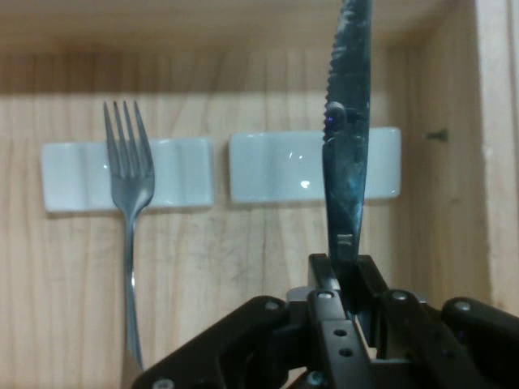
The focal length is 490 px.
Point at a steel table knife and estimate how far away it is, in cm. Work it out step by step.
Position in the image: (348, 155)
Edge pixels: (324, 136), (368, 138)
Apparent size = sqrt((368 - 324)^2 + (138 - 136)^2) = 44 px
Physical size: about 1.6 cm
Depth = focal length * physical size / apparent size = 490 * 1.6 / 44 = 17.8 cm
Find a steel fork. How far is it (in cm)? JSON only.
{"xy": [130, 203], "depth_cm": 30.6}
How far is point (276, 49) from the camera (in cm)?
33.2
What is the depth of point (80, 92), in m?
0.33
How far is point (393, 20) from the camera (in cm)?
29.0
